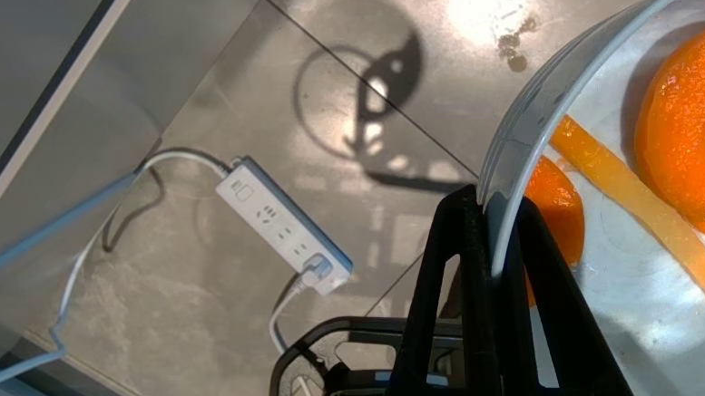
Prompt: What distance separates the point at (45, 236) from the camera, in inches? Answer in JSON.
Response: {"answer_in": 22.6}

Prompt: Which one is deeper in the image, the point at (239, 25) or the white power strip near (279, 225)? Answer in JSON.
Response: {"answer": "white power strip near (279, 225)"}

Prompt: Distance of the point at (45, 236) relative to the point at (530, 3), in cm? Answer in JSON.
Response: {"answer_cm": 59.2}

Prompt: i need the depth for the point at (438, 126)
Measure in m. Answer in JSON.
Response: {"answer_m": 0.790}

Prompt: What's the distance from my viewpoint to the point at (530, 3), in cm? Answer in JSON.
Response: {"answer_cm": 73.4}

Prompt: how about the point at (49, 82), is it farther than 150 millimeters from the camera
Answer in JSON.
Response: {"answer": true}

